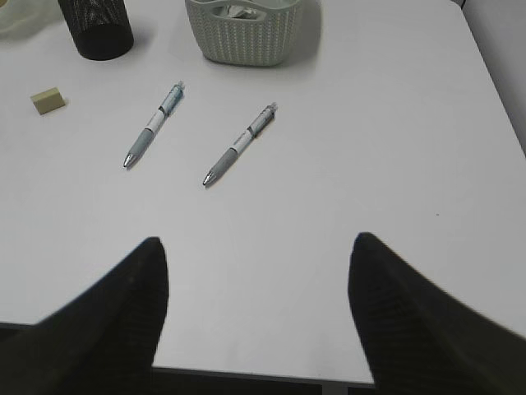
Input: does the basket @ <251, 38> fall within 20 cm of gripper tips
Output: No.
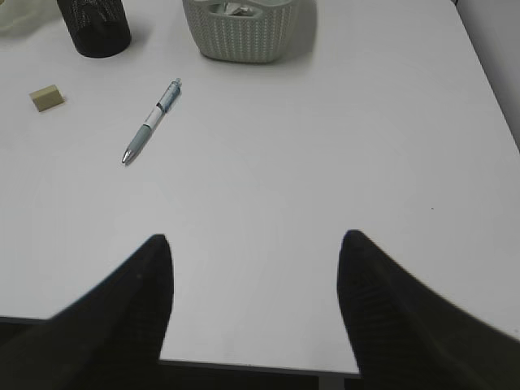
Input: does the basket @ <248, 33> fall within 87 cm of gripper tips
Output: Yes.
